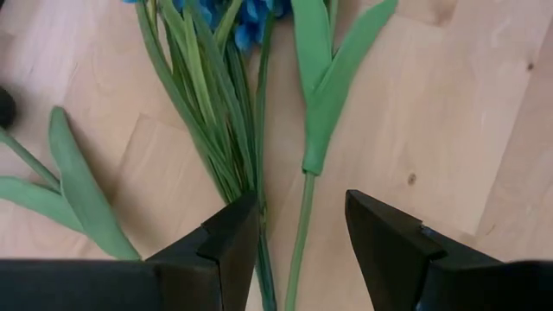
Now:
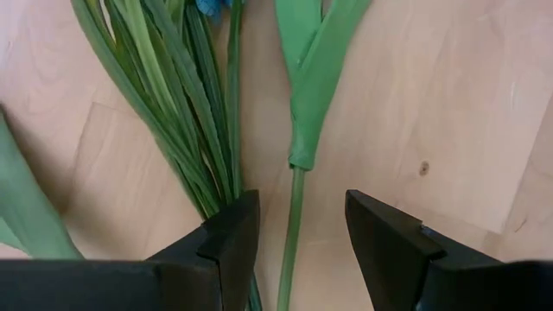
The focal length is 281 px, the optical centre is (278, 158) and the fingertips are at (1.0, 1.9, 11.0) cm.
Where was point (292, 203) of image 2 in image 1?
[302, 203]
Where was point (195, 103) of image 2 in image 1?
[232, 117]
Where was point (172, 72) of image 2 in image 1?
[215, 93]
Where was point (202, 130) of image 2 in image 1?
[232, 139]
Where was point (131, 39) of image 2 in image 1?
[185, 66]
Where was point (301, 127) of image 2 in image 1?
[313, 139]
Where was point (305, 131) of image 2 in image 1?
[316, 143]
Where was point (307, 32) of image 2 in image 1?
[320, 67]
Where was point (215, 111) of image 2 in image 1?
[246, 124]
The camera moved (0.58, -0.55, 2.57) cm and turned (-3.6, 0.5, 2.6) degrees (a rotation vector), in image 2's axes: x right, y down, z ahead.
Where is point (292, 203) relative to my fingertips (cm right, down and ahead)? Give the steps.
Match in image 1: (302, 203)
Lens distortion: small
With the camera's turn undone = (302, 203) rotated by (3.6, -0.5, -2.6) degrees = (301, 184)
Disparity in y = 184 - 203 = -19 px
Pixels from centre = 184 - 158 = 26 px
Depth = (focal length × move down - pixels from centre × move ahead) / disparity = (281 × (-0.55) - 26 × 2.57) / (-19) = (-154.55 - 66.82) / (-19) = -221.37 / (-19) = 11.7 cm
Right of the camera = (x - centre x) × depth / focal length = (292 - 278) × 11.7 / 281 = 0.6 cm
Down from the camera = (y - centre y) × depth / focal length = (203 - 158) × 11.7 / 281 = 1.9 cm
From the fingertips = (right, down, depth) - fingertips = (0.6, 1.9, 11.7) - (1.0, 1.9, 11.0) = (-0.4, 0.0, 0.7) cm
Would the fingertips close on that exact spot? maybe
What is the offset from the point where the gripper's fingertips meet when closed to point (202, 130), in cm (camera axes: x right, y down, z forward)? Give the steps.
Match in image 1: (232, 139)
Lens distortion: small
With the camera's turn undone = (232, 139) rotated by (3.6, -0.5, -2.6) degrees = (228, 123)
Disparity in x = 228 - 202 = 26 px
Pixels from centre = 228 - 278 = -50 px
Depth = (focal length × move right - pixels from centre × move ahead) / disparity = (281 × 0.58 - (-50) × 2.57) / 26 = (162.98 - (-128.5)) / 26 = 291.48 / 26 = 11.2 cm
Right of the camera = (x - centre x) × depth / focal length = (202 - 278) × 11.2 / 281 = -3.0 cm
Down from the camera = (y - centre y) × depth / focal length = (130 - 158) × 11.2 / 281 = -1.1 cm
From the fingertips = (right, down, depth) - fingertips = (-3.0, -1.1, 11.2) - (1.0, 1.9, 11.0) = (-4.0, -3.0, 0.2) cm
Would the fingertips close on that exact spot? no
